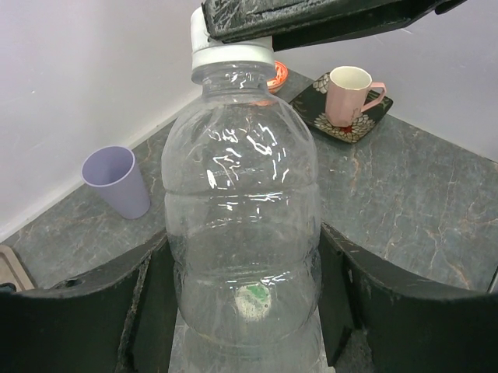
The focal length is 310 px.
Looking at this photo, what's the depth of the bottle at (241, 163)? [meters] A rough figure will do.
0.09 m.
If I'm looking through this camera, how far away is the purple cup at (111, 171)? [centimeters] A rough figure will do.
54 cm.
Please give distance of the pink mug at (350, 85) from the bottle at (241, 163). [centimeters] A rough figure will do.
61 cm.
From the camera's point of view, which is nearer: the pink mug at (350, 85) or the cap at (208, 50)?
The cap.
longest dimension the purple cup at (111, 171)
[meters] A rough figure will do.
0.14 m.
